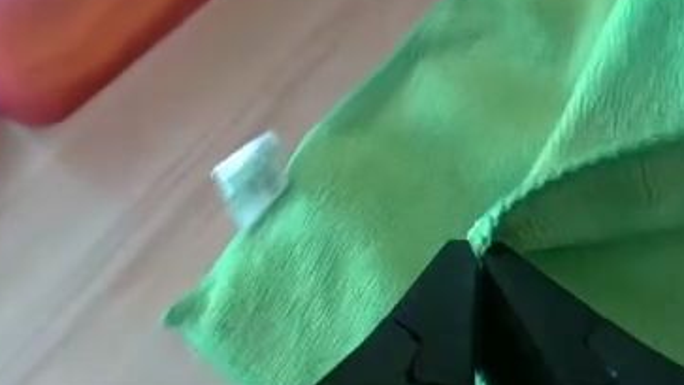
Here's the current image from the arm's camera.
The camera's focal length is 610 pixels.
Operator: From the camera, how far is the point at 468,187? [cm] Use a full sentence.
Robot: From where the picture was taken, the point at 468,187 is about 17.5 cm away.
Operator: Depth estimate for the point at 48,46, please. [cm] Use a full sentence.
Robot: The camera is separated from the point at 48,46 by 23.5 cm.
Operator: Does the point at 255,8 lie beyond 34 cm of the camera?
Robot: No
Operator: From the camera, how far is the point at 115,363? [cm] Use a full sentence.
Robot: From the lens, the point at 115,363 is about 19.5 cm away.
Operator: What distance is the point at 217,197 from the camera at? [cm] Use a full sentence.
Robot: Relative to the camera, the point at 217,197 sits at a depth of 21.1 cm.
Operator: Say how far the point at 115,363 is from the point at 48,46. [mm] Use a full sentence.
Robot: The vector from the point at 115,363 to the point at 48,46 has a length of 118 mm.
